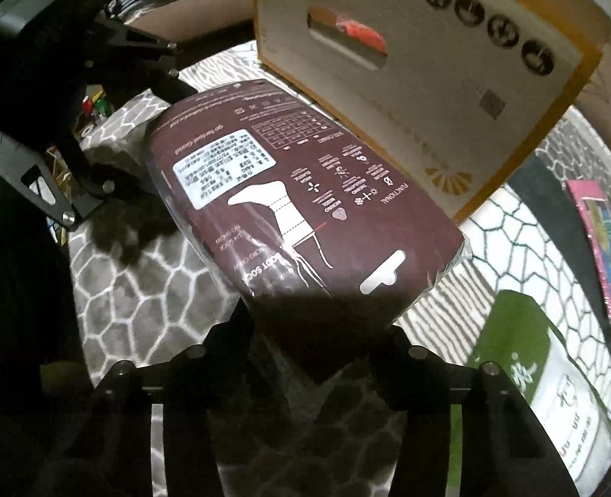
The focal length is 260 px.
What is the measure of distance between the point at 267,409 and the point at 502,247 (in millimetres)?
180

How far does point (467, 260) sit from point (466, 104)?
0.096 meters

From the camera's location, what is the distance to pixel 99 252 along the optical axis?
0.472 ft

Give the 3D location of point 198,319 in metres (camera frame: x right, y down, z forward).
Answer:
(-0.058, 0.039, 0.128)

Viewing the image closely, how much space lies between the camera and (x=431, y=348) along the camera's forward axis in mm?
126

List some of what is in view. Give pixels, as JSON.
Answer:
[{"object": "green-and-white pack", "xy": [538, 387]}, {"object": "pink pack", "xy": [602, 235]}]

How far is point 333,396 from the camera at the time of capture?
116 mm

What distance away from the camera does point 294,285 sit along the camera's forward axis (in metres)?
0.088

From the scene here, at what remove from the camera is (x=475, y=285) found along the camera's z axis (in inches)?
5.37

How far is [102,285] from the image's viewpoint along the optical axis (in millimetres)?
134

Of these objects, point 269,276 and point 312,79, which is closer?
point 269,276

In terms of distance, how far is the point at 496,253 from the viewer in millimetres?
143

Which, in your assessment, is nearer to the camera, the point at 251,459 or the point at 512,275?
the point at 251,459

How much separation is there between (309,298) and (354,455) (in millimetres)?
95

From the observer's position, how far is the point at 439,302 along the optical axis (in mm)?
135

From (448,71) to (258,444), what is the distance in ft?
0.673

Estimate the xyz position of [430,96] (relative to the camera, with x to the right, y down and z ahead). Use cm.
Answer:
(6.5, -7.8, 10.5)

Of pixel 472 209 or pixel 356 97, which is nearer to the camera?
pixel 472 209
